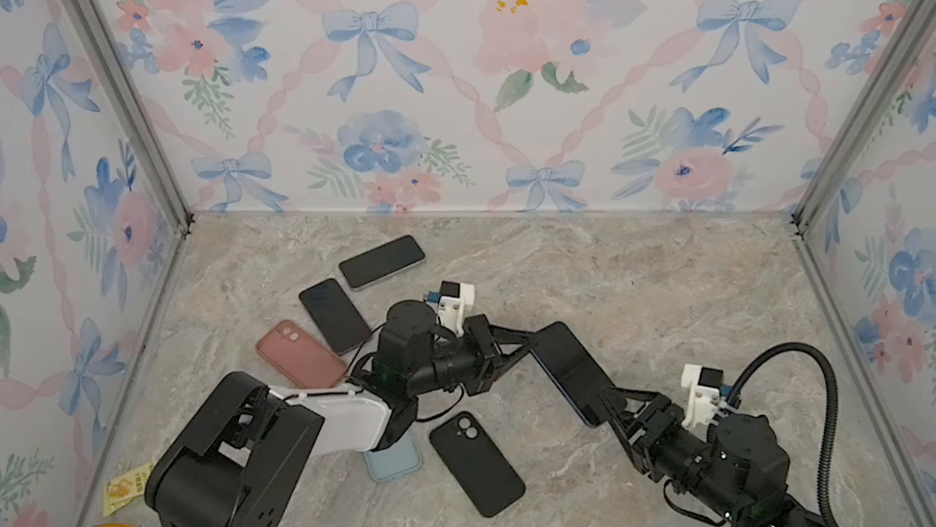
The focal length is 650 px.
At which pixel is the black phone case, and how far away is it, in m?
(471, 456), 0.936 m
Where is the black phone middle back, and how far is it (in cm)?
(341, 324), 108.6 cm
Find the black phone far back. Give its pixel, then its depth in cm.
(369, 267), 115.0 cm
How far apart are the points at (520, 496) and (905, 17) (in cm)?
89.2
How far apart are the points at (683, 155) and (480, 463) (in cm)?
65.6
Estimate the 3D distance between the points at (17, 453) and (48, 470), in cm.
8.2
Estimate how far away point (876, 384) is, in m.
1.071
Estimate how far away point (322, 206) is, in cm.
124.9
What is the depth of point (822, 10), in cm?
95.7
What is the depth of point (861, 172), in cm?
111.8
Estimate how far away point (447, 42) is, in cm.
100.3
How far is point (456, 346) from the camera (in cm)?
78.2
